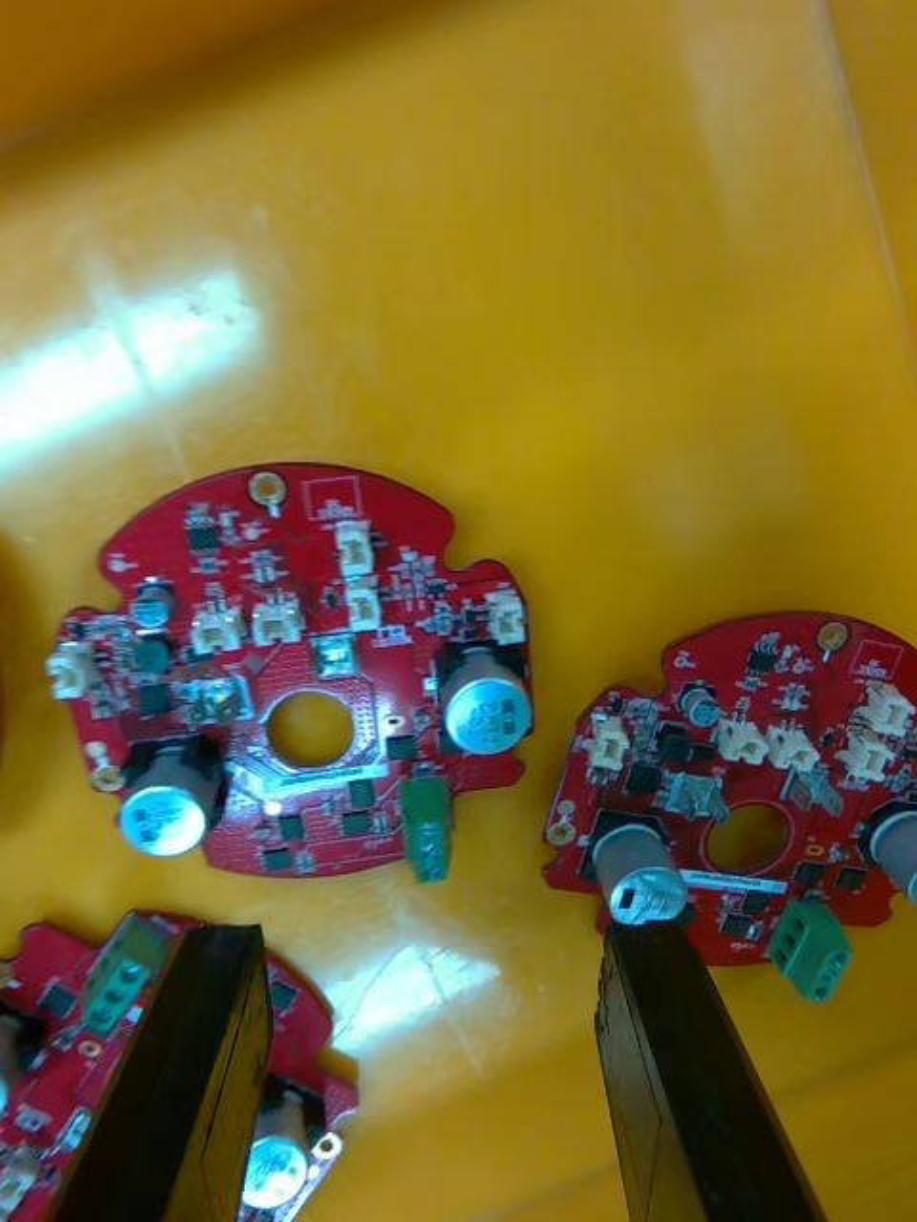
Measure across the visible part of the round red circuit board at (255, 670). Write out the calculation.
True size ≈ 9.0 cm
Endpoints: (50, 670), (528, 670)
Size in the image = 528 - 50 = 478 px
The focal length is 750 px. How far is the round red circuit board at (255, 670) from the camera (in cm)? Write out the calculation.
Depth = focal length · true size / size in the image = 750 · 9.0 / 478 = 14.1 cm
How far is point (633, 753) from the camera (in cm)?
15.6
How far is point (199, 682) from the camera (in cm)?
14.7
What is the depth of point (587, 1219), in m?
0.19
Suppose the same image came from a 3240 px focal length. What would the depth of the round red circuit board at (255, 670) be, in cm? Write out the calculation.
Depth = focal length · true size / size in the image = 3240 · 9.0 / 478 = 61.0 cm
